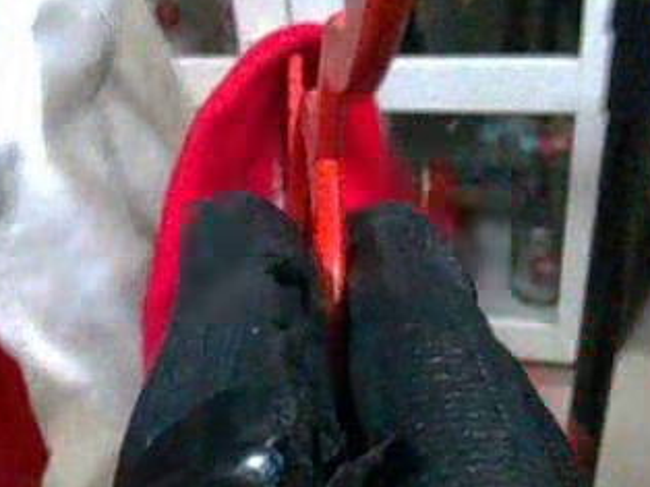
How much farther off is point 114,220 than point 301,326? A rough figure will do. About 261 mm
Figure out whether point 276,342 or point 237,173 is nearer the camera. Point 276,342
Point 404,430 and point 537,86: which of them is farther from the lens? Point 537,86
I'm wondering how far point 537,86 is from point 301,326. A rough figure will do. About 826 mm
